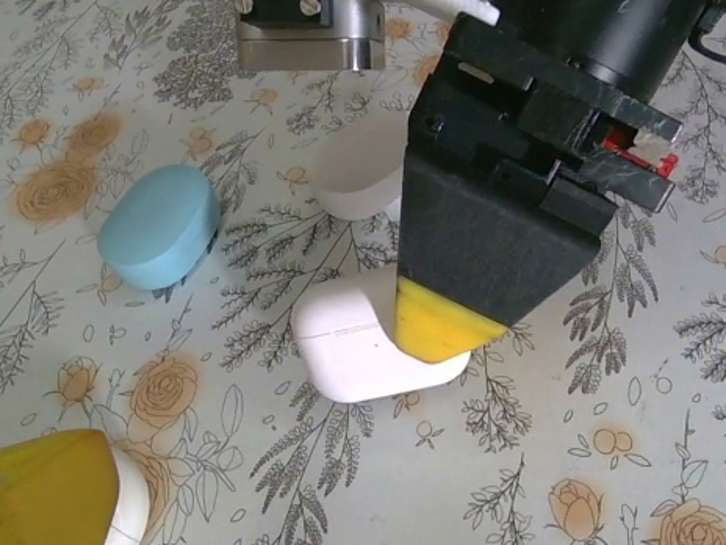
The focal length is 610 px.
Of the surface at [543, 407] and the surface at [465, 310], the one nearer the lens is the surface at [465, 310].
The extra depth of the surface at [723, 115] over the surface at [518, 230] is 135 mm.
The range from the camera to the surface at [479, 201] is 154 mm.
In the depth comparison of the surface at [102, 190] and the surface at [191, 321], the closer one is the surface at [191, 321].
